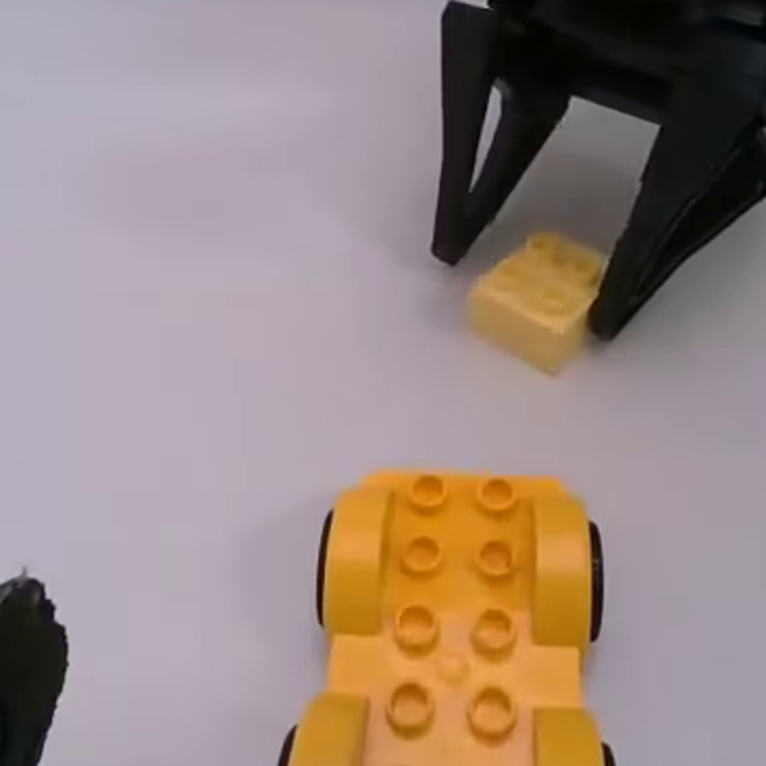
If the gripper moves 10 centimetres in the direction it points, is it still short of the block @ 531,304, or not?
yes
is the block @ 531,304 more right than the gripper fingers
yes
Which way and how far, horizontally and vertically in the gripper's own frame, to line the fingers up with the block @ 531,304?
right by 2.5 centimetres / down by 2.6 centimetres
